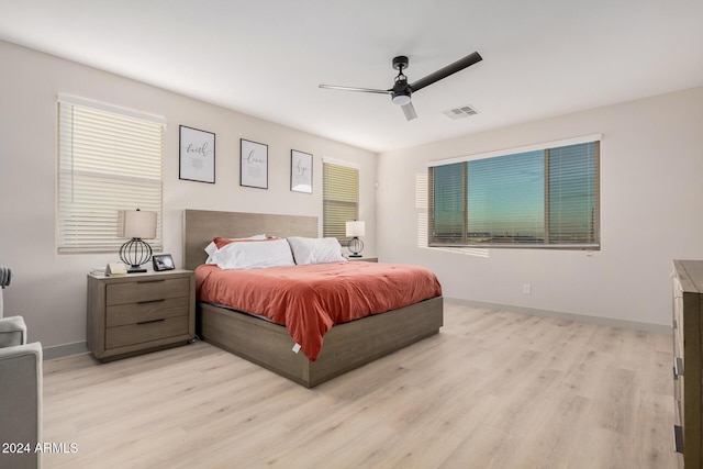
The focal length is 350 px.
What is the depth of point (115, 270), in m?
2.915
